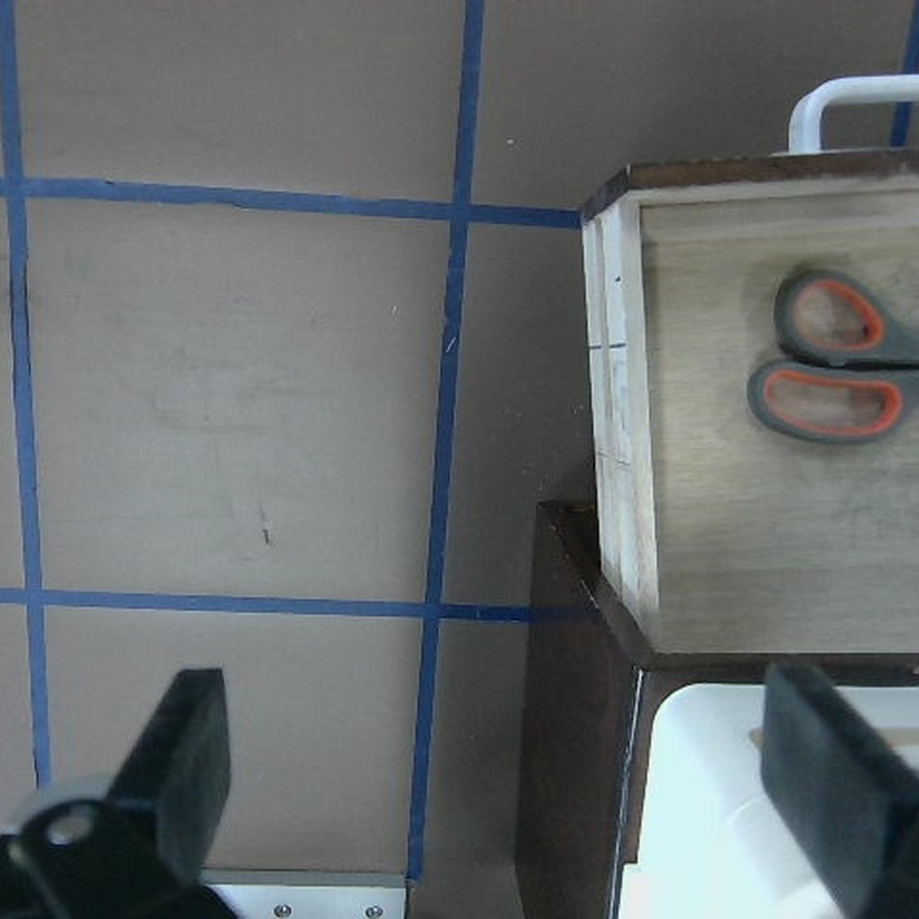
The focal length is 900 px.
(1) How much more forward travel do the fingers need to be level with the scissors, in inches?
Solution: 10.3 in
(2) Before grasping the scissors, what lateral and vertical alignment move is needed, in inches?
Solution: Right: 7.1 in / up: 1.1 in
